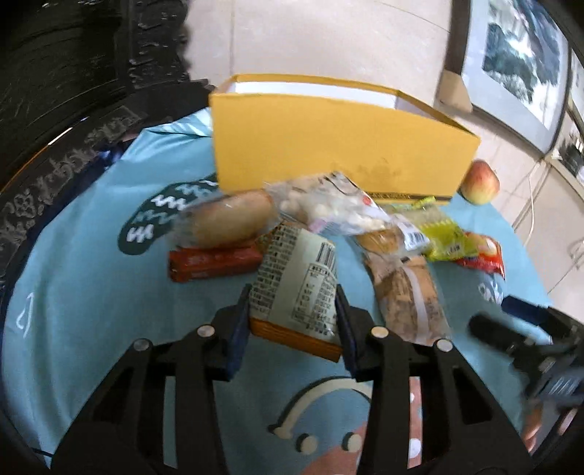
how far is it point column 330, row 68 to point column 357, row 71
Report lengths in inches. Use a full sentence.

The distance of point column 330, row 68 from point column 357, row 71 is about 2.3 inches.

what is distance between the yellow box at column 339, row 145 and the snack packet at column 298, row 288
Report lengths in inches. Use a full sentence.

The estimated distance from the snack packet at column 298, row 288 to the yellow box at column 339, row 145 is 6.0 inches.

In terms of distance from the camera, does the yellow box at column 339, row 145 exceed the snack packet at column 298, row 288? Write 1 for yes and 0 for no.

1

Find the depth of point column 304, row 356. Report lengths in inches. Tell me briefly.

Point column 304, row 356 is at a depth of 5.4 inches.

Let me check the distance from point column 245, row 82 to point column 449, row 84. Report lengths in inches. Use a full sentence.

Point column 245, row 82 and point column 449, row 84 are 17.4 inches apart.

